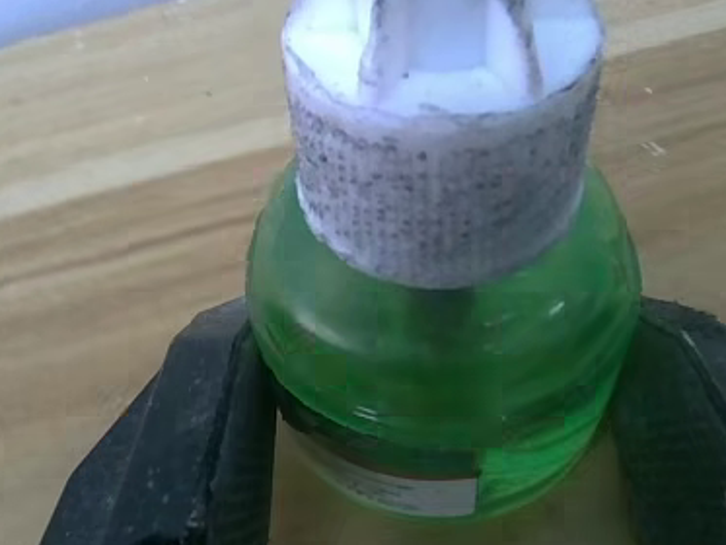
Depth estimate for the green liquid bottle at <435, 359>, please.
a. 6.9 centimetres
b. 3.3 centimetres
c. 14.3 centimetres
a
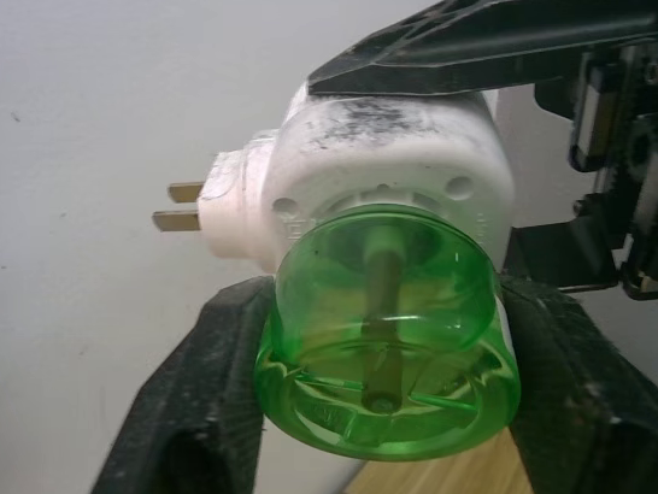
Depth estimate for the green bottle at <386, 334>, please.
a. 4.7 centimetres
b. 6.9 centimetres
b
